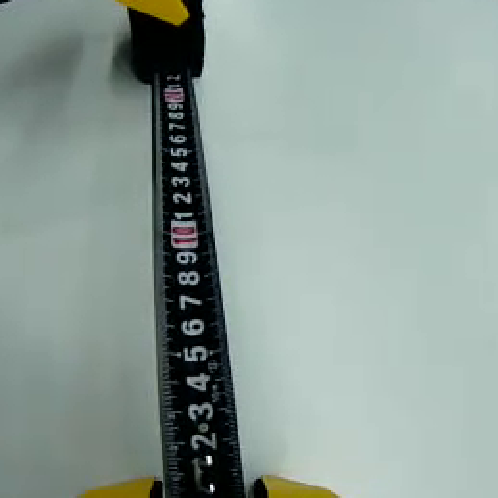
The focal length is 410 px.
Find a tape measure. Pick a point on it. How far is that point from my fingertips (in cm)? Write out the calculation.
Where the fingertips would meet: pixel (228, 474), depth ≈ 12.5 cm
Tape measure: pixel (200, 447), depth ≈ 12.0 cm
Ahead = object depth - fingertip depth = 12.0 - 12.5 = -0.5 cm
Right of the fingertips ≈ -0.9 cm
Down from the fingertips ≈ -1.2 cm
Total distance = √(ahead² + right² + down²) = √((-0.5)² + (-0.9)² + (-1.2)²) = 1.6 cm
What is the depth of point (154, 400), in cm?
14.4
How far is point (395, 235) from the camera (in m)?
0.172
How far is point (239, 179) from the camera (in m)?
0.189
